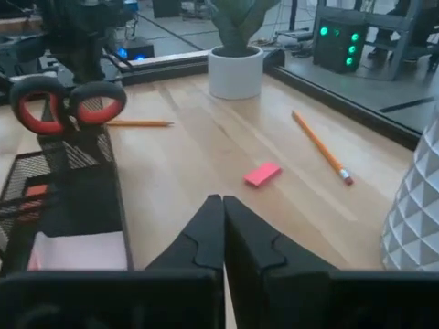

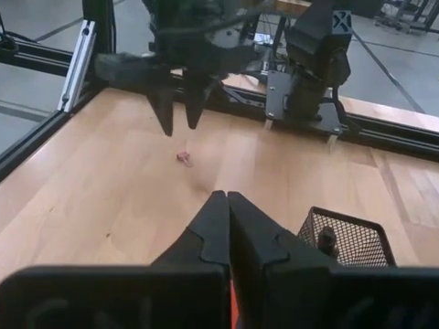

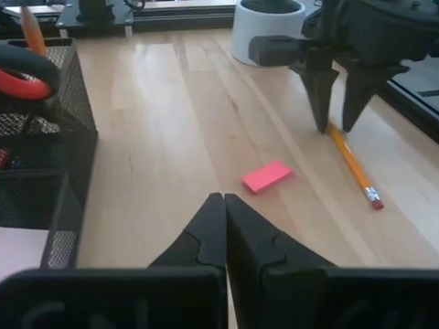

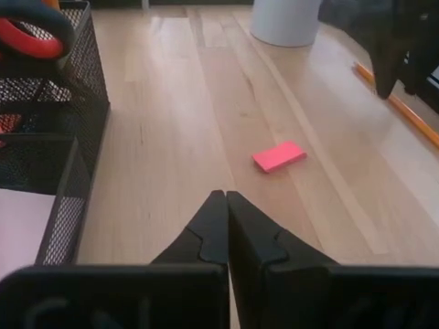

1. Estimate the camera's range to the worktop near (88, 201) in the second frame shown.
about 12.3 in
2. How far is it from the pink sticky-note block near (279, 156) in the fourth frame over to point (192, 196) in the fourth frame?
about 3.3 in
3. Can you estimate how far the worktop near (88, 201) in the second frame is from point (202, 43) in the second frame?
about 8.0 in
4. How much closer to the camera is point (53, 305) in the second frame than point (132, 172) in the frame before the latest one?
9.1 in
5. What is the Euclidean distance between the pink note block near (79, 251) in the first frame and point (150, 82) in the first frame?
about 17.7 in
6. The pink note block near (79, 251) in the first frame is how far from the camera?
about 9.3 in
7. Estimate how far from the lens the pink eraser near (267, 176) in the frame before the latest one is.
about 10.5 in
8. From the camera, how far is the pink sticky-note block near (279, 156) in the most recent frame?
about 10.3 in
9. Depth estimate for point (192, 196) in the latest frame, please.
about 9.0 in
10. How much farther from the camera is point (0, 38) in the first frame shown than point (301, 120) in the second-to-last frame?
42.0 in
